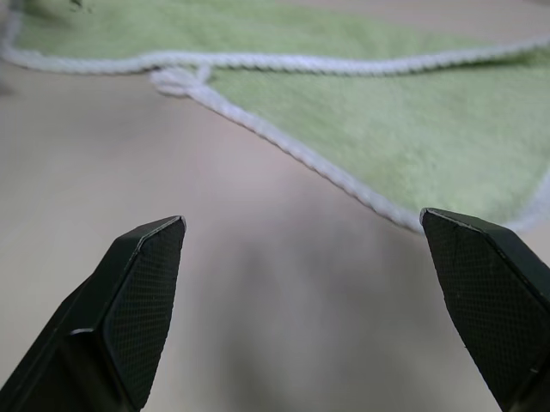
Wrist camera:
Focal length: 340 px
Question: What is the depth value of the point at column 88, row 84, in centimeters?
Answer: About 23.7cm from the camera.

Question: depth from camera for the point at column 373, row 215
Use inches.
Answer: I'd estimate 6.6in.

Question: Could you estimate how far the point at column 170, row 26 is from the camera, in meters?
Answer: The camera is 0.291m from the point at column 170, row 26.

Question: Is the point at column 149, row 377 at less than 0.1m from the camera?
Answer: yes

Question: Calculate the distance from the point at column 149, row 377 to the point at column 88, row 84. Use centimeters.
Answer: Looks like 23.0cm.

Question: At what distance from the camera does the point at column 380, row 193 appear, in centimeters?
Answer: I'd estimate 17.7cm.

